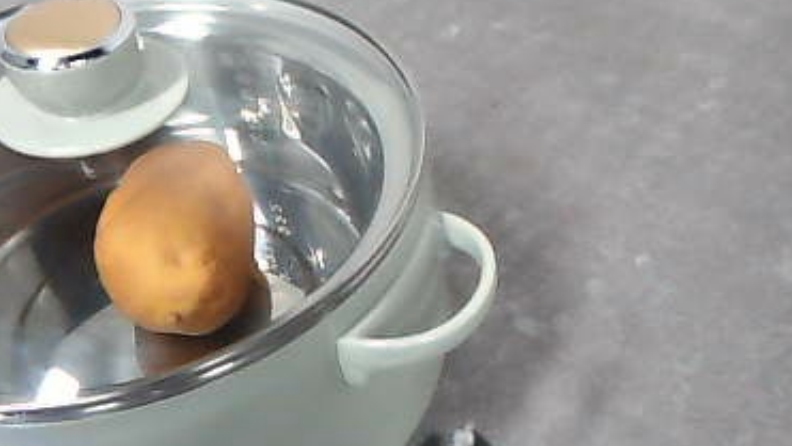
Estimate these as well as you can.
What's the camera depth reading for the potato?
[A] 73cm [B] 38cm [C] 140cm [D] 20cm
B
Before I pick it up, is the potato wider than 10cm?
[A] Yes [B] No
B
